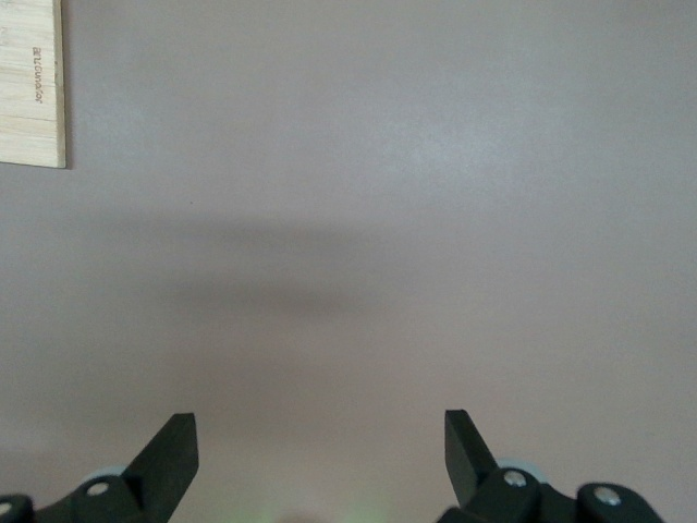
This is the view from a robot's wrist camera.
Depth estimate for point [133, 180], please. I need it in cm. Around 59.9 cm.
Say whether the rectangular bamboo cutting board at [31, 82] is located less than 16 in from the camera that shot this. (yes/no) No.
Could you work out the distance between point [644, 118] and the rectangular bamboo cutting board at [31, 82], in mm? Around 818 mm.
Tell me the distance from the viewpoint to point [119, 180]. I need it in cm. Around 60.0 cm.
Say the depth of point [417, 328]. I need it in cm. Around 61.5 cm.
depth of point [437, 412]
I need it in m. Around 0.638 m.
